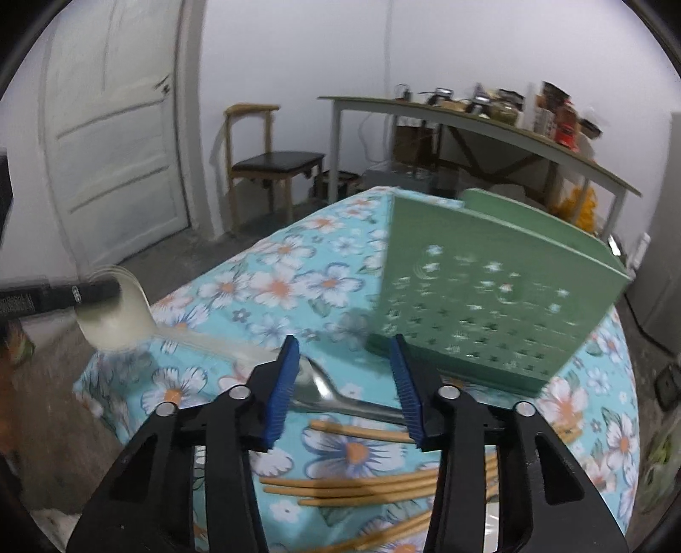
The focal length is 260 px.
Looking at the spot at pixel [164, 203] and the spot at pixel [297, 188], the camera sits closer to the spot at pixel [164, 203].
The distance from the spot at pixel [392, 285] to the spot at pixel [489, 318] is 0.07 m.
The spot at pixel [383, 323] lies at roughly 0.21 m from the camera.
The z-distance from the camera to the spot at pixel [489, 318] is 0.16 m.
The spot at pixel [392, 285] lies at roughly 0.18 m from the camera.
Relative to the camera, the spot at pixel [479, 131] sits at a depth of 0.65 m.
